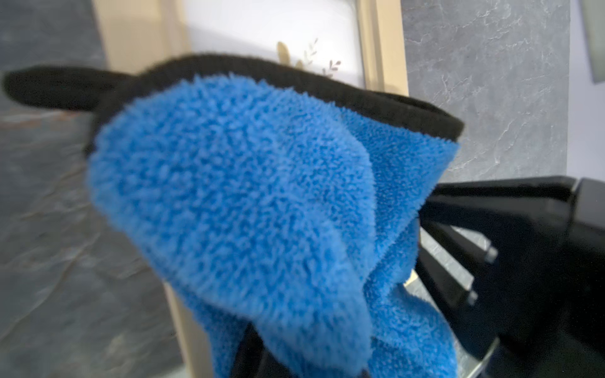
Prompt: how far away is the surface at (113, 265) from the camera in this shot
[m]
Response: 0.083 metres

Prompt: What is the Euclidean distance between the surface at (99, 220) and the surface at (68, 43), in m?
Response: 0.059 metres

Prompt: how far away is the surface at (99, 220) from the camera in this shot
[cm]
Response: 8.0 centimetres

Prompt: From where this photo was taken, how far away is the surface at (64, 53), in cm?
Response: 7.4 centimetres

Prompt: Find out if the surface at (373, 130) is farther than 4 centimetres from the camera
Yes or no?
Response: Yes

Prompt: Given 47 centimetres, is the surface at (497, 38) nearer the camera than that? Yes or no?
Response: Yes

